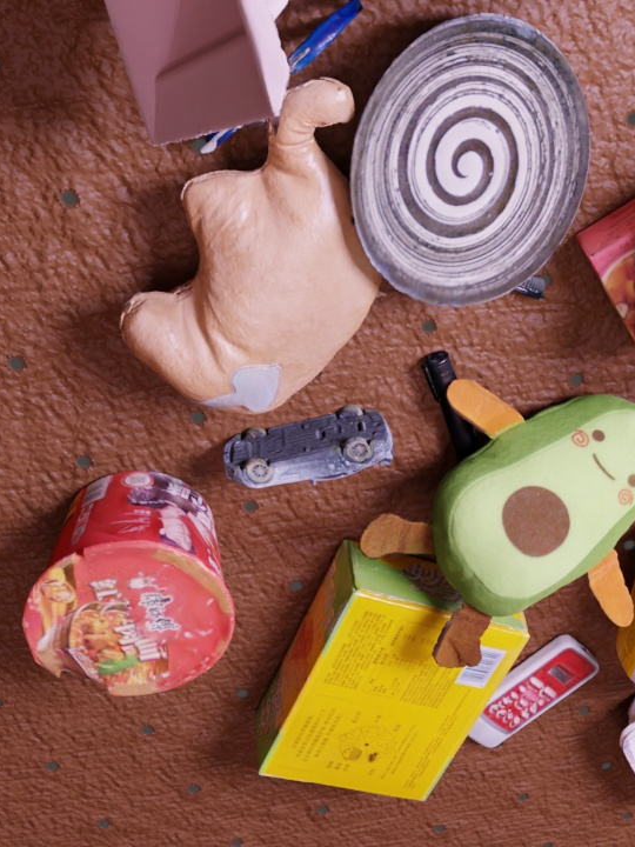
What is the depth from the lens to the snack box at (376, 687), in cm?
89.3
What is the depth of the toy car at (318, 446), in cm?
77.1
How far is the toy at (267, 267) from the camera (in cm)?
67.4
